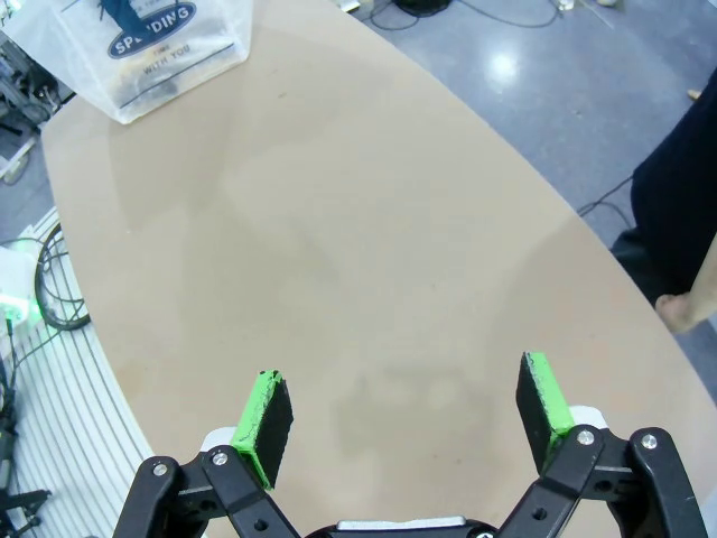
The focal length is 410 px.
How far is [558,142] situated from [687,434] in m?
1.418

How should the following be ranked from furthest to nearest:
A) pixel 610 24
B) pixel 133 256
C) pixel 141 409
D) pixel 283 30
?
pixel 610 24, pixel 283 30, pixel 133 256, pixel 141 409

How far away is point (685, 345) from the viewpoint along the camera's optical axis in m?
1.169

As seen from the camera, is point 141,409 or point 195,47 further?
point 195,47

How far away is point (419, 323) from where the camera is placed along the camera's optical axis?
1.430 ft

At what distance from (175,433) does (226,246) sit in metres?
0.236

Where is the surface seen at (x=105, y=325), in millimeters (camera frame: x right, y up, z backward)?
(-339, -65, -467)

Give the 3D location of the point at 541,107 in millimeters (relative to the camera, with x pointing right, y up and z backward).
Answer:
(794, 740, -1545)

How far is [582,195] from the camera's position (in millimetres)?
1422

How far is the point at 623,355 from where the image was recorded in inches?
15.85

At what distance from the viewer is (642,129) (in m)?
1.487

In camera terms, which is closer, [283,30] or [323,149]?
[323,149]

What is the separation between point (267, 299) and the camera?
1.501 feet

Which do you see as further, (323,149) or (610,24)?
(610,24)

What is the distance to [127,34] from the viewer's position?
44.3 centimetres

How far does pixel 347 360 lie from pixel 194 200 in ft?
0.965

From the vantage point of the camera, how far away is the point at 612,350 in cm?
40.6

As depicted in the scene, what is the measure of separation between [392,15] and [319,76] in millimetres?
1609

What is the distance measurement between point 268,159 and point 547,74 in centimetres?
167.4

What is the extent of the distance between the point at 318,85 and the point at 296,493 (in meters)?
0.534

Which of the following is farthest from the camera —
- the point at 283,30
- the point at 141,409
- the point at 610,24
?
the point at 610,24

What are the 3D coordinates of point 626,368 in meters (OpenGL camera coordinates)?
(0.315, -0.108, -0.398)

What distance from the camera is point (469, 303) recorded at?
0.438 metres
